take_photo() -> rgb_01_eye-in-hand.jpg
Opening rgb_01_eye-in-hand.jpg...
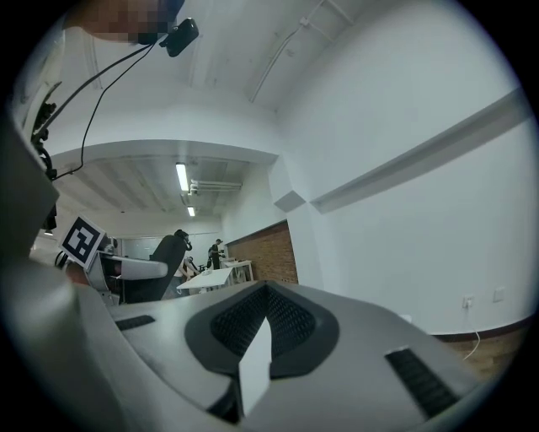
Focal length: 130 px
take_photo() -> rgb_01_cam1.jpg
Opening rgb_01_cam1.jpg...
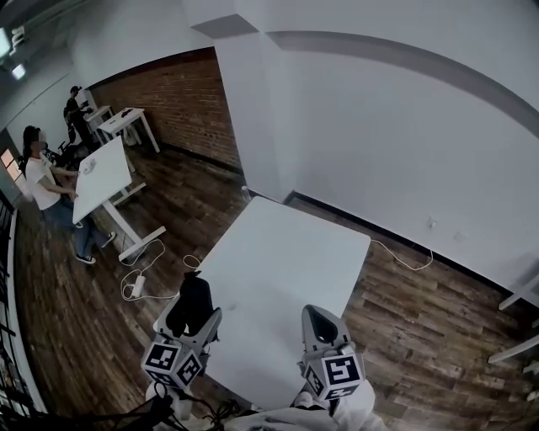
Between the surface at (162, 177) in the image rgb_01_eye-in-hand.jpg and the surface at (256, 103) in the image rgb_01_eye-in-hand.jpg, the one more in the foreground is the surface at (256, 103) in the image rgb_01_eye-in-hand.jpg.
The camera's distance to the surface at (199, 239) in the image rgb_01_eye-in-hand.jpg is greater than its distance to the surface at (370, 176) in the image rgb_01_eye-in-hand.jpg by 4.3 m.
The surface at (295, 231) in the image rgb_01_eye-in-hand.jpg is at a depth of 1.5 m.
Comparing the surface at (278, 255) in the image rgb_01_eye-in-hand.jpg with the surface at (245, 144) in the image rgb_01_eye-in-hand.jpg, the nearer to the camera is the surface at (245, 144) in the image rgb_01_eye-in-hand.jpg.
